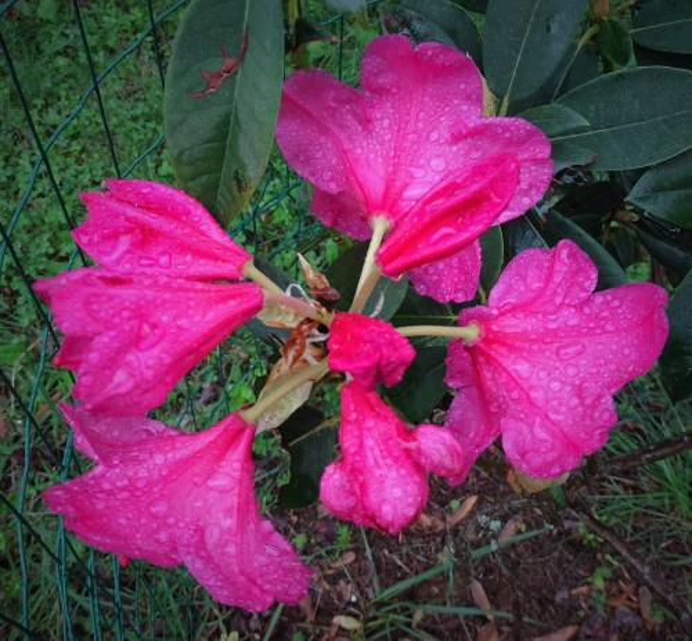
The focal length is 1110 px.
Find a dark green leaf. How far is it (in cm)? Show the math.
Pixel: (306, 456)
Edge pixels: (298, 507), (313, 407)
Span in pixels = sqrt((313 - 298)^2 + (507 - 407)^2) = 101 px
Real span ≈ 3.0 cm
Distance from the camera = focal length * real span / span in pixels = 1110 * 3.0 / 101 = 33.0 cm
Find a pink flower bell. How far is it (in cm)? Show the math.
Pixel: (413, 158)
Edge pixels: (294, 75), (501, 222)
Span in pixels = sqrt((501 - 294)^2 + (222 - 75)^2) = 254 px
Real span ≈ 5.9 cm
Distance from the camera = focal length * real span / span in pixels = 1110 * 5.9 / 254 = 25.8 cm
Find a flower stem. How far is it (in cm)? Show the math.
Pixel: (370, 265)
Edge pixels: (357, 310), (382, 216)
Span in pixels = sqrt((382 - 357)^2 + (310 - 216)^2) = 97 px
Real span ≈ 2.2 cm
Distance from the camera = focal length * real span / span in pixels = 1110 * 2.2 / 97 = 25.2 cm
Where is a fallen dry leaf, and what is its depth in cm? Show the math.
Pixel: (480, 597)
Edge pixels: (472, 579), (492, 619)
Span in pixels = sqrt((492 - 472)^2 + (619 - 579)^2) = 45 px
Real span ≈ 2.2 cm
Distance from the camera = focal length * real span / span in pixels = 1110 * 2.2 / 45 = 54.3 cm
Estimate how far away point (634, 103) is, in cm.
30.4
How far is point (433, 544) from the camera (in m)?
0.570
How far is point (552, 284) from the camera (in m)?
0.258
